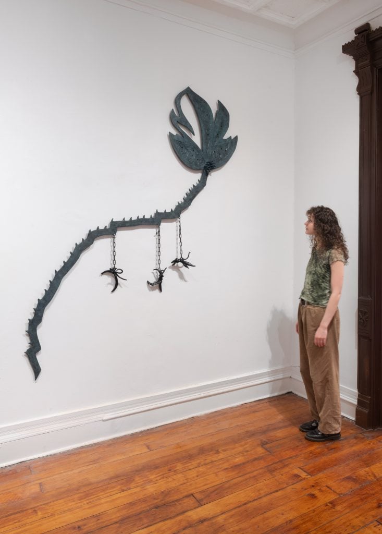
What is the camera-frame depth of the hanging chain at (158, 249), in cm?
279.1
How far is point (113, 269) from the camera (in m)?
2.641
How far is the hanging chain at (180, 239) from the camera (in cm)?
287.5
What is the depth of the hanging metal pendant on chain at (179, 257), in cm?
286.9
